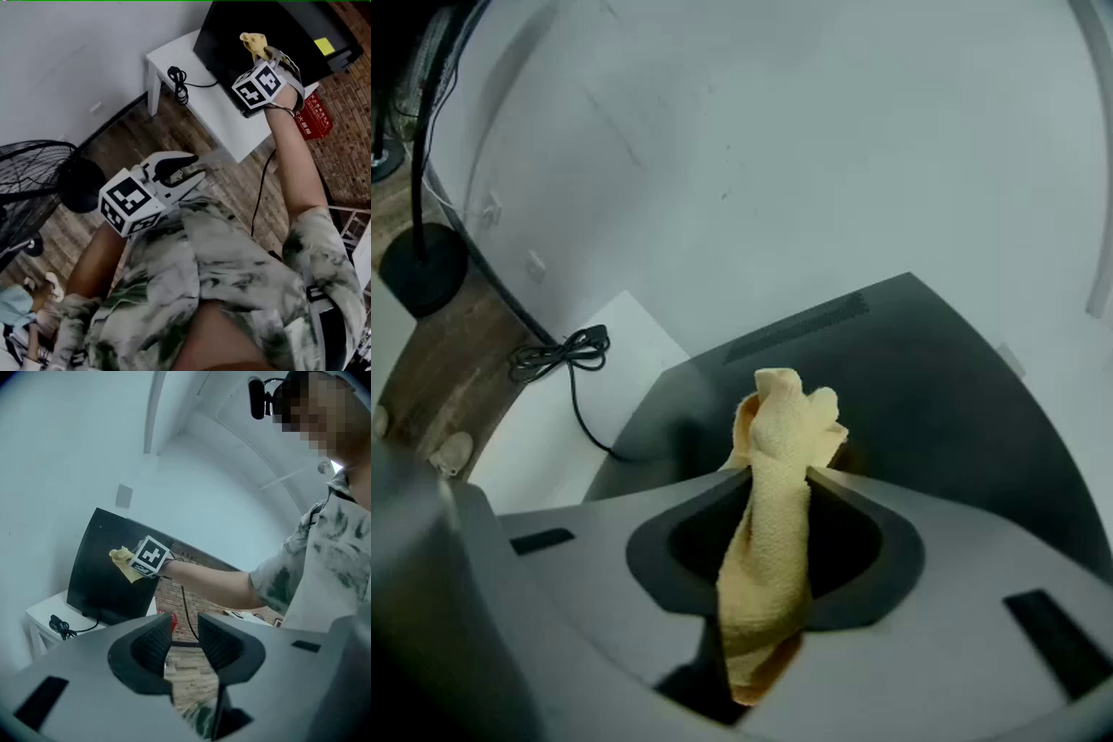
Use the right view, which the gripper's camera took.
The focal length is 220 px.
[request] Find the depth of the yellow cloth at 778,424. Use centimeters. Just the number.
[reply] 10.2
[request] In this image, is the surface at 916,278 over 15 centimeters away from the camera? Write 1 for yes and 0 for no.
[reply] 1
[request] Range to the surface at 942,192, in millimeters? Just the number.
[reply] 251
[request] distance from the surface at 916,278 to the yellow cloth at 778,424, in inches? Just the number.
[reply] 9.9
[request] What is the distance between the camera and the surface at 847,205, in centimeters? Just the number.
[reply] 33.7
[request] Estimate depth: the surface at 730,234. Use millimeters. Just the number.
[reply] 428
